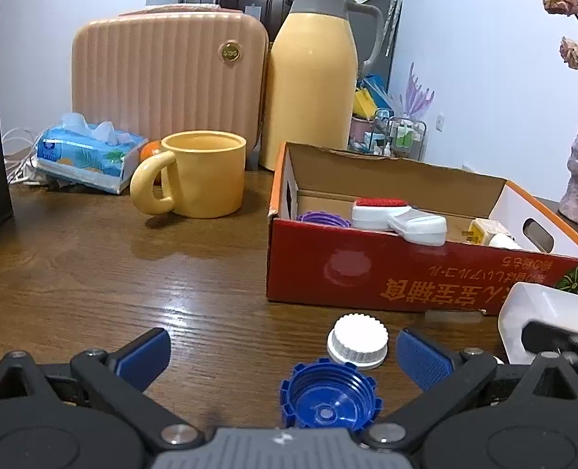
Operator: Okay, the blue notched cap at [328, 401] versus the red cardboard box at [381, 273]: which one's closer to the camera? Use a full sentence.
Robot: Comparing the blue notched cap at [328, 401] and the red cardboard box at [381, 273], the smaller distance from the camera belongs to the blue notched cap.
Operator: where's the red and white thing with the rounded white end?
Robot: it's in the open cardboard box.
Operator: Estimate the depth separation of point [432, 56] relative to point [304, 250]. Measure in meters. No need to be exact. Use a full sentence.
Robot: The difference in camera distance, point [432, 56] minus point [304, 250], is 1.65 meters.
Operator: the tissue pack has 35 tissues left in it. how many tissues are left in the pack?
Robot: 35 tissues
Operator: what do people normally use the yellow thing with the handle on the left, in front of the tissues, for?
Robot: drinking hot drinks
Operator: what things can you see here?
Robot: mug, jug, open box, tissue pack, bottle caps, gripper
